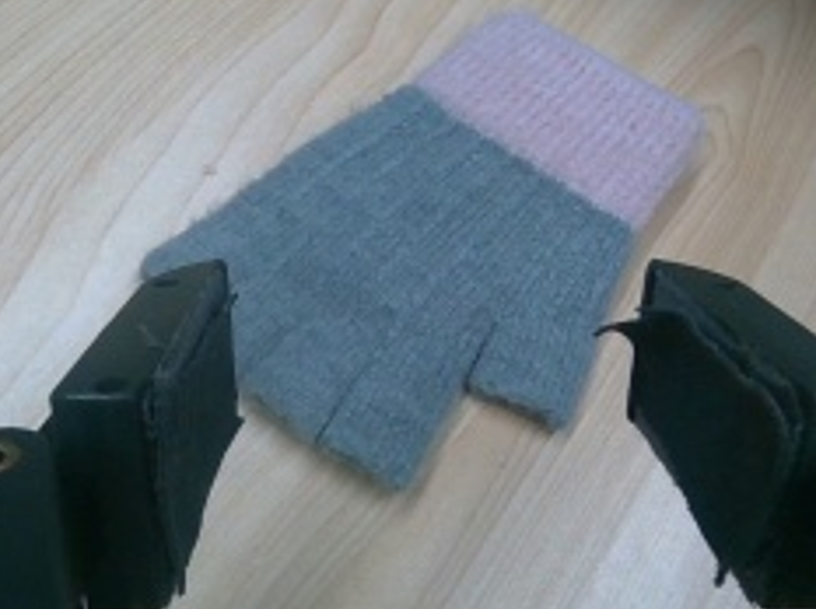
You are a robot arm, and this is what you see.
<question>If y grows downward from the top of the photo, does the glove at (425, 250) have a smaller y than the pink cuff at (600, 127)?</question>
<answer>no</answer>
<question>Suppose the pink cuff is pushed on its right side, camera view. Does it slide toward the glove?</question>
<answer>yes</answer>
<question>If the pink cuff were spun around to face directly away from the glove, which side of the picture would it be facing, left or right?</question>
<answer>right</answer>
